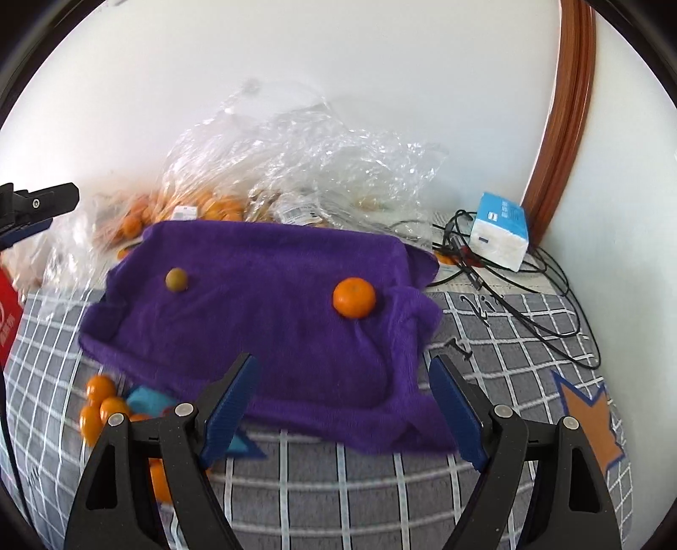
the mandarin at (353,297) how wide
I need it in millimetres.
40 mm
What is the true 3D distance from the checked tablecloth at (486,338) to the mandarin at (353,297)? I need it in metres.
0.148 m
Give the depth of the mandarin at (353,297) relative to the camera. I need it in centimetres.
23.4 cm
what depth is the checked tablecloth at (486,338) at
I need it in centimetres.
24.1 cm
